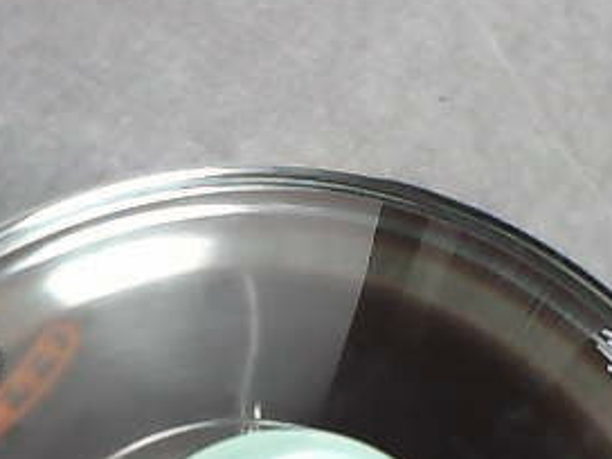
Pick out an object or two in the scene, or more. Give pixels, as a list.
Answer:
- glass [145, 300]

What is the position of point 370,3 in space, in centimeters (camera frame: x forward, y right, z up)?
(40.2, 2.5, 8.8)

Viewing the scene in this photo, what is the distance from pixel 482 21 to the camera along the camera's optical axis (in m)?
0.40

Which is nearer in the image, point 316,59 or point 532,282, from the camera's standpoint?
point 532,282

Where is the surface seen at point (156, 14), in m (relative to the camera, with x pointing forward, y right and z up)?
(0.387, -0.056, 0.080)

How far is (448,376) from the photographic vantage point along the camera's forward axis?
0.593 feet

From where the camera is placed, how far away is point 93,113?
0.36 metres

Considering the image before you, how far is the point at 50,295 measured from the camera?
0.572 ft

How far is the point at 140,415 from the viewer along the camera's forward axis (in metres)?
0.18

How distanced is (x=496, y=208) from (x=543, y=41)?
8.2 cm

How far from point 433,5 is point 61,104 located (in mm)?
149

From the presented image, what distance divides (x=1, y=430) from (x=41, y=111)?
20.8 centimetres

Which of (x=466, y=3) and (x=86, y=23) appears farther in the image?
(x=466, y=3)

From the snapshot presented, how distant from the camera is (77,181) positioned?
34.5 cm

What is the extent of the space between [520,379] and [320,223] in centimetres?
4.5

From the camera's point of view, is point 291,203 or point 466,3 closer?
point 291,203

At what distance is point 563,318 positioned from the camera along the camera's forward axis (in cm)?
17.7

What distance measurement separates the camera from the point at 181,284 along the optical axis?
0.603ft
